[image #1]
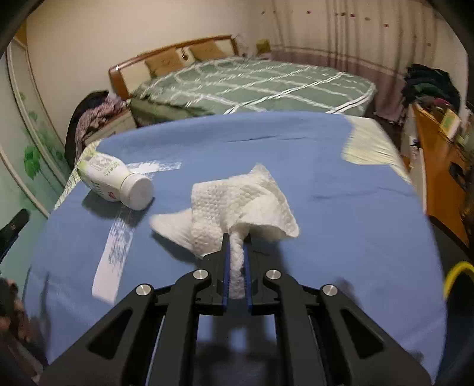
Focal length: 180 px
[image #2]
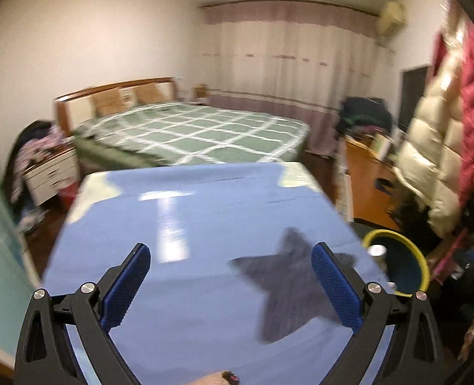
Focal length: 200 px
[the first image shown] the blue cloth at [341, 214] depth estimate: 157 mm
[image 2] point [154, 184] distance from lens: 468 mm
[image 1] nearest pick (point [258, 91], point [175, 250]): Point [175, 250]
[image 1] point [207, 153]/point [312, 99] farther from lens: Point [312, 99]
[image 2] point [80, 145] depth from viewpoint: 1433 mm
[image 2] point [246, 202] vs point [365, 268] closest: Point [365, 268]
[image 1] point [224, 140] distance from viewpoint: 258 mm
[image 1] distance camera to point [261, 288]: 68 mm
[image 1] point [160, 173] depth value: 236 mm
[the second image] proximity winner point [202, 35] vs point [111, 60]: Point [111, 60]
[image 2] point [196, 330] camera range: 200 mm
